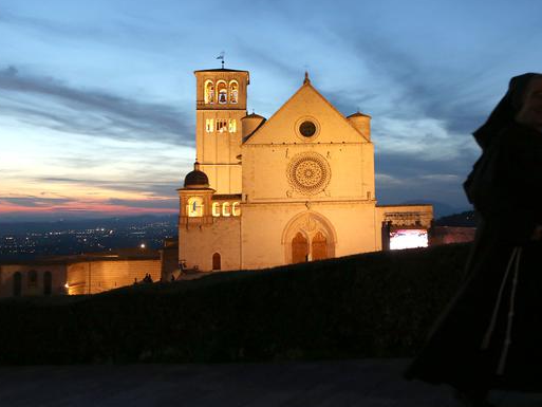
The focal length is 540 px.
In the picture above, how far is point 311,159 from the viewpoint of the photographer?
36.6 metres

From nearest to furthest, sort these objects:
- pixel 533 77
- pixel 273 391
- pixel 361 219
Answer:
1. pixel 533 77
2. pixel 273 391
3. pixel 361 219

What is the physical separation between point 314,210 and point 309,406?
103 ft

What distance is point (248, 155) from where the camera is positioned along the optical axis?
36539mm

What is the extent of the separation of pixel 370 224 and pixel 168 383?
102ft

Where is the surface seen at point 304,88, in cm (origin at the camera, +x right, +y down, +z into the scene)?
(233, -794, 3717)

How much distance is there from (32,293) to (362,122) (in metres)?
26.9

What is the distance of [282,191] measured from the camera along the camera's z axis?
120ft

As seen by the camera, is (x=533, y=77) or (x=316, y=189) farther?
(x=316, y=189)

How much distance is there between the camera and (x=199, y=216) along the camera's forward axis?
123 ft

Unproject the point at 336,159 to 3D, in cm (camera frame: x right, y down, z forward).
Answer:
(443, -301, 3658)

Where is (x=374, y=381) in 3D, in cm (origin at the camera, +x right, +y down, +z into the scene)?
(108, 186, 569)

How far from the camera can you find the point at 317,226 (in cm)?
3657

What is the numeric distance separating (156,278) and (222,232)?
843cm

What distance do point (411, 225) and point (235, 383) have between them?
3301 centimetres

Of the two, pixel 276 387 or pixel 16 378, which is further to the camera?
pixel 16 378

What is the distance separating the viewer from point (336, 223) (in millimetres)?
36217

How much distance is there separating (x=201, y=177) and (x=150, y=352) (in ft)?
103

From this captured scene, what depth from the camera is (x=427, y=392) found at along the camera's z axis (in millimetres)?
5056

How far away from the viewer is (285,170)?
1437 inches

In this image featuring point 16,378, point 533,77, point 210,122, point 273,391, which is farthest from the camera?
point 210,122

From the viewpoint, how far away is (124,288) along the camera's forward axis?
28.8ft
